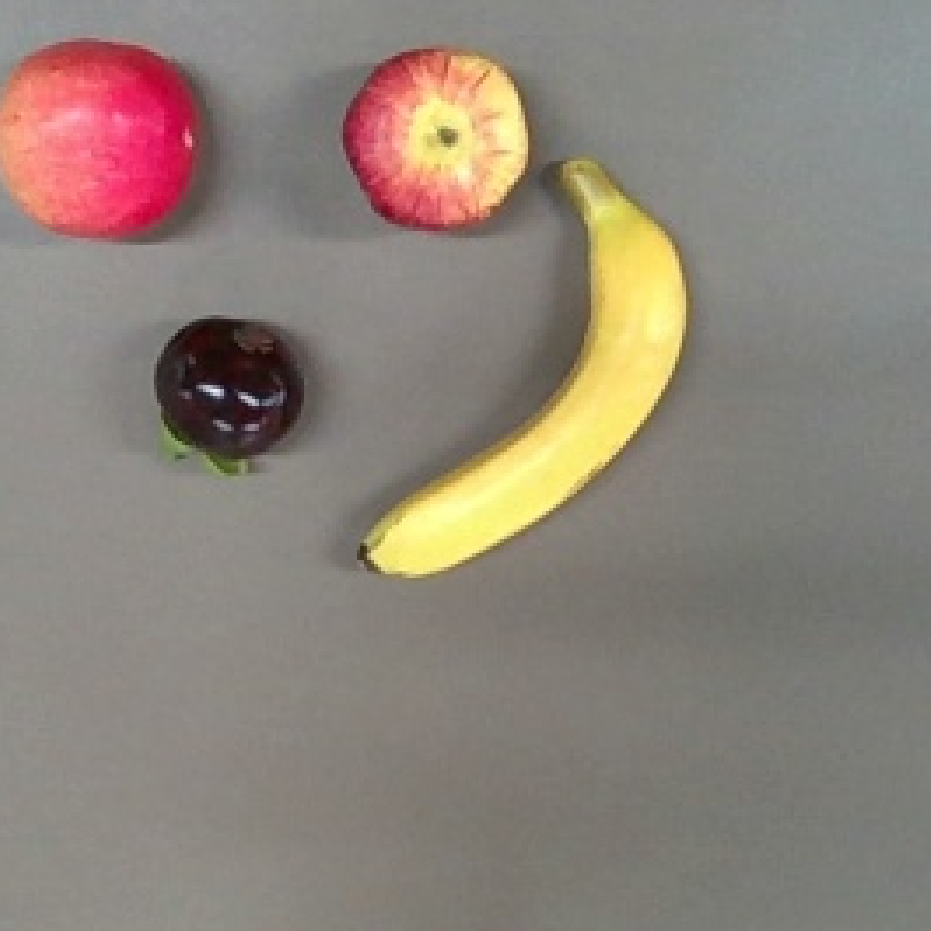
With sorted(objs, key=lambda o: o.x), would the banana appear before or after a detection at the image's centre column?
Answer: after
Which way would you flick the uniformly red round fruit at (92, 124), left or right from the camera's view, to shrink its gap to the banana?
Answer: right
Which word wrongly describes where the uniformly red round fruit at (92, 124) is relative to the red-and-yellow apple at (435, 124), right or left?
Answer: right
